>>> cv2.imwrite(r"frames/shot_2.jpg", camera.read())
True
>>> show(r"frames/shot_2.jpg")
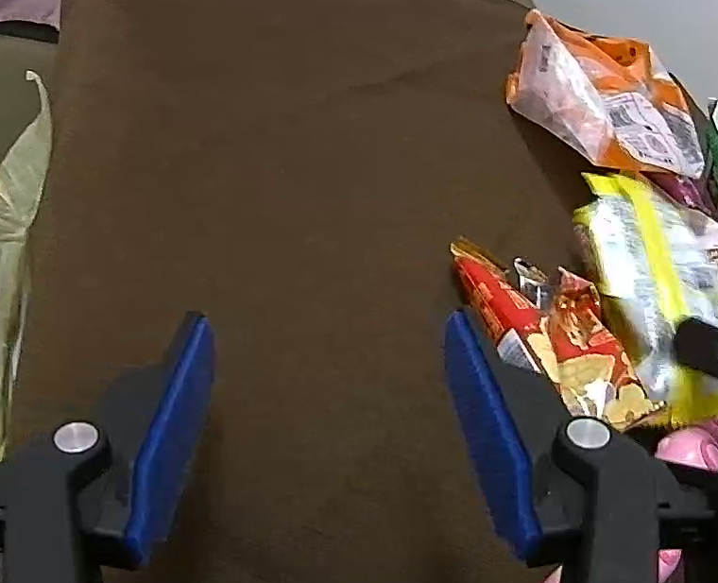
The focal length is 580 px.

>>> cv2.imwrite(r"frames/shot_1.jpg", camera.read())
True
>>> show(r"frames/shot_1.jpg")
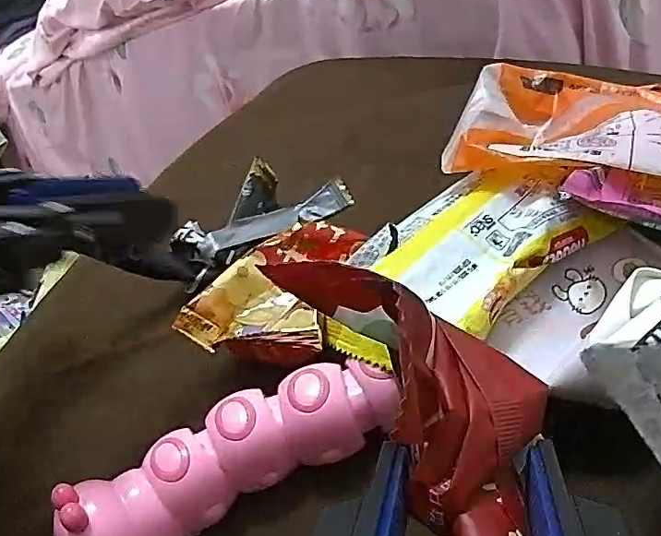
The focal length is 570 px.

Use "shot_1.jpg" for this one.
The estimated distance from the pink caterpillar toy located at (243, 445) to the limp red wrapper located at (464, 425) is 8.3 cm.
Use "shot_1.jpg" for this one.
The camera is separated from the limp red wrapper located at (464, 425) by 10.4 cm.
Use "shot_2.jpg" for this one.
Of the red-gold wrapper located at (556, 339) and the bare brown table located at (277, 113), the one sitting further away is the bare brown table.
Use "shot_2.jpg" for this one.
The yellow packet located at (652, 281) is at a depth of 21.4 cm.
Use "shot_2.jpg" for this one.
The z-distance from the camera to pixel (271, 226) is 19.0 cm.
